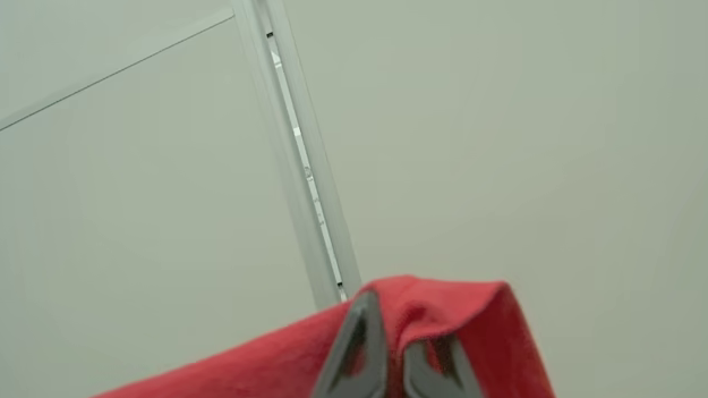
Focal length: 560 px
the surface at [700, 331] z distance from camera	66.6 cm
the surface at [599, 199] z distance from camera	72.0 cm
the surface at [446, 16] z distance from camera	80.6 cm
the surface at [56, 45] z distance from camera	99.4 cm
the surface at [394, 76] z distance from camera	82.2 cm
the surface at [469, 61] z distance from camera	79.0 cm
